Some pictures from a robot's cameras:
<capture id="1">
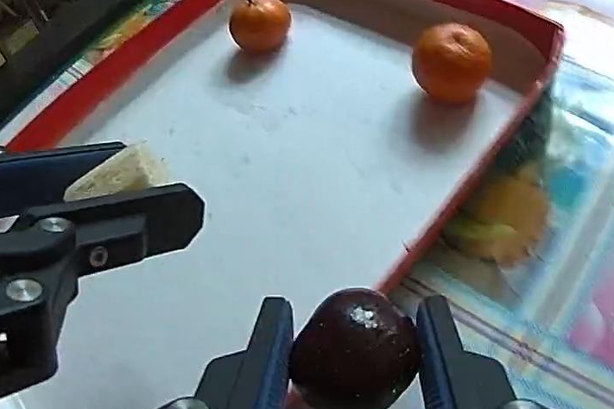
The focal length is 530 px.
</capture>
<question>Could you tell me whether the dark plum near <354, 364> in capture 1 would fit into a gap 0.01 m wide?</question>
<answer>No</answer>
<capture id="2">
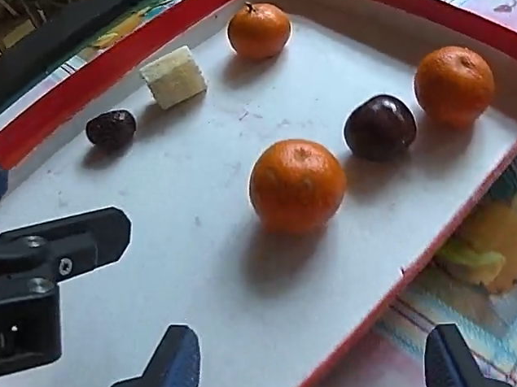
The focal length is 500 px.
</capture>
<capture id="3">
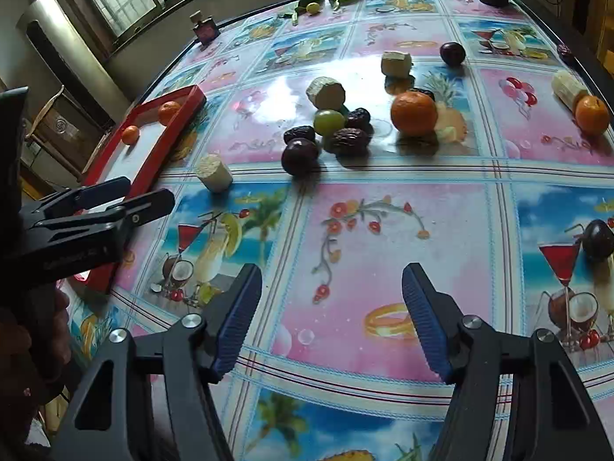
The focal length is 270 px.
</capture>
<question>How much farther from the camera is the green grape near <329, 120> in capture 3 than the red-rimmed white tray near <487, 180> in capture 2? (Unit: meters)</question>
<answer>0.041 m</answer>
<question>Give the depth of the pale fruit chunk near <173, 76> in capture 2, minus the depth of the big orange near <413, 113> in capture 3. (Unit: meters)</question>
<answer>0.062 m</answer>
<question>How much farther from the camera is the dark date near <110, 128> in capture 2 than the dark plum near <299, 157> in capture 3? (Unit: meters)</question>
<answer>0.041 m</answer>
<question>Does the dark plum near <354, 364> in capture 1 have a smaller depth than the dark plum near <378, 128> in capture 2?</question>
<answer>Yes</answer>
